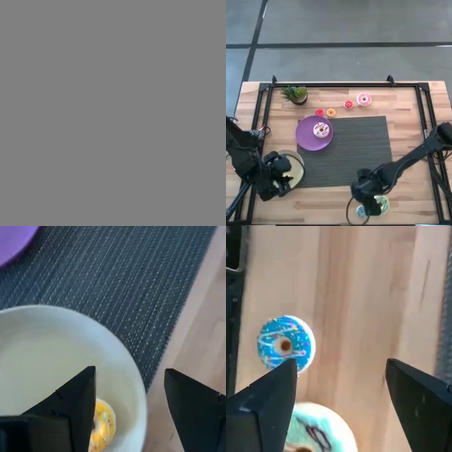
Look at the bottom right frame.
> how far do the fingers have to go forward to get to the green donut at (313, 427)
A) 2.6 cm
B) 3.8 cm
A)
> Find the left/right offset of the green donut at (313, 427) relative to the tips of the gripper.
2.0 cm left
